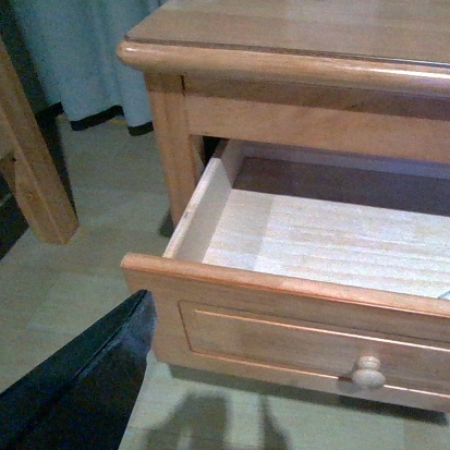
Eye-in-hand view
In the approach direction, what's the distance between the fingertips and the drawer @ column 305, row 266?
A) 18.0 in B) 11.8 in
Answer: B
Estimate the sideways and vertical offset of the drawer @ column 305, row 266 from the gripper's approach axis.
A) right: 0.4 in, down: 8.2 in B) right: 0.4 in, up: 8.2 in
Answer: A
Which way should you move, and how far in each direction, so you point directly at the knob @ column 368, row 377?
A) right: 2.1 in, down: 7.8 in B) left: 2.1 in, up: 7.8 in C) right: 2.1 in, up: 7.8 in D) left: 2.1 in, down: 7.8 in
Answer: A
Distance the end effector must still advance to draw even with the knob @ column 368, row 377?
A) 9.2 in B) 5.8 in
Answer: B
